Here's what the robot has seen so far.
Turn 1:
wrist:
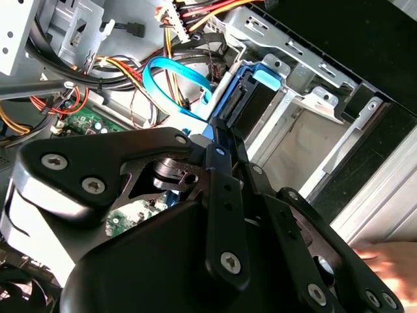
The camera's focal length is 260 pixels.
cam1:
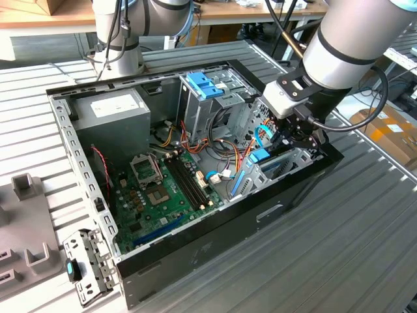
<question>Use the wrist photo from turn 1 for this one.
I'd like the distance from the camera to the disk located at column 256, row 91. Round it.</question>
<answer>Roughly 16 cm from the viewpoint.</answer>
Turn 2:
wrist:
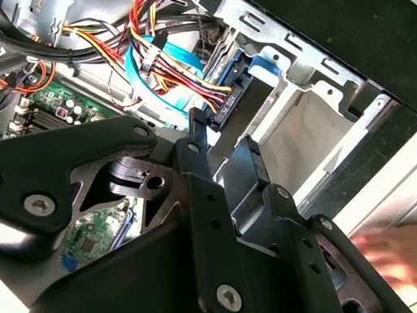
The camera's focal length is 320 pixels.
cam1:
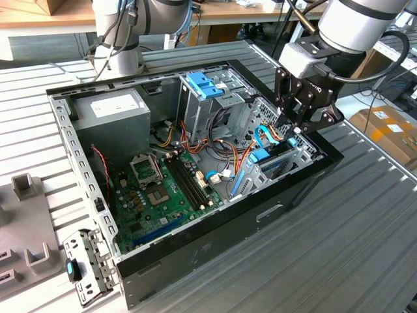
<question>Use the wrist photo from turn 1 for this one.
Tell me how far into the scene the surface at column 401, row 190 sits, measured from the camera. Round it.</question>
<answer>Roughly 34 cm from the viewpoint.</answer>
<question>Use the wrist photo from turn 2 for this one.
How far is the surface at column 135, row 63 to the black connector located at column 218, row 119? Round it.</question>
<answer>About 6 cm apart.</answer>
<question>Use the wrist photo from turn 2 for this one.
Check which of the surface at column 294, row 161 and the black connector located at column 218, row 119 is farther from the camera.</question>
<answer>The surface at column 294, row 161, I'd say.</answer>
